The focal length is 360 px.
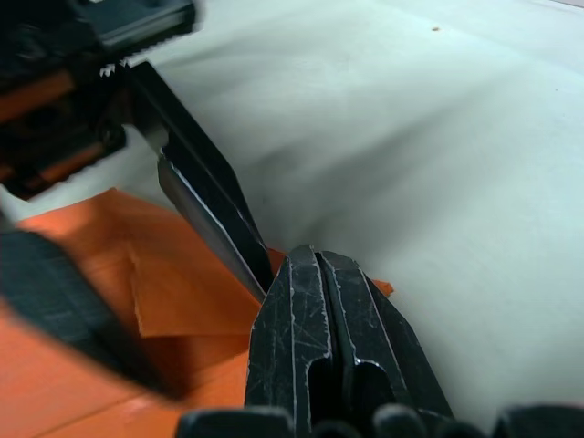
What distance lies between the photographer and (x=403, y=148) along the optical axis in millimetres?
153

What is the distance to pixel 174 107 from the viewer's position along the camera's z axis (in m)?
0.11

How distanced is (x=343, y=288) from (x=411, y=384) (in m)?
0.02

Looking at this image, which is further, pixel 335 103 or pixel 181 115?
pixel 335 103

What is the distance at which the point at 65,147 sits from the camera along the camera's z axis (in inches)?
4.21

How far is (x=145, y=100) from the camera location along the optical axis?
4.12 inches

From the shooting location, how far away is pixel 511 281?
0.11m

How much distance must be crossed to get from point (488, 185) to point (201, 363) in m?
0.12

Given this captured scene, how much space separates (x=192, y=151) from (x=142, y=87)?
0.98 inches

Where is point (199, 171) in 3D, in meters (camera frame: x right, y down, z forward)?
(-0.026, -0.013, 0.099)

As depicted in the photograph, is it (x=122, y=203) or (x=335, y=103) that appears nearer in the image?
(x=122, y=203)

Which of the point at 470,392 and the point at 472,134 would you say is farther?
the point at 472,134

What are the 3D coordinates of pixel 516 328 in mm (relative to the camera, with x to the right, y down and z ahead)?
(63, 31, 99)

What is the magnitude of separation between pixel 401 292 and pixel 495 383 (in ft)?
0.11

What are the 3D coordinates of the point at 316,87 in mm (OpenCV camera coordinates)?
(13, -69, 192)

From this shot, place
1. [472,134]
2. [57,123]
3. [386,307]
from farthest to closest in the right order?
[472,134] → [57,123] → [386,307]

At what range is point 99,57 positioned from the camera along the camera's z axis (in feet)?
0.29

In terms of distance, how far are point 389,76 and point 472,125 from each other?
56 millimetres

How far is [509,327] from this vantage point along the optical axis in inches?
3.92

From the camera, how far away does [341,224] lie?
12.9 cm

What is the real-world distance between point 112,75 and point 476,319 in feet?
0.42

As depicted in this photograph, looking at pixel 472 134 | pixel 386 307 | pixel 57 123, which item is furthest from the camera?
pixel 472 134

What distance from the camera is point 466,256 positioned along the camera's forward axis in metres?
0.12
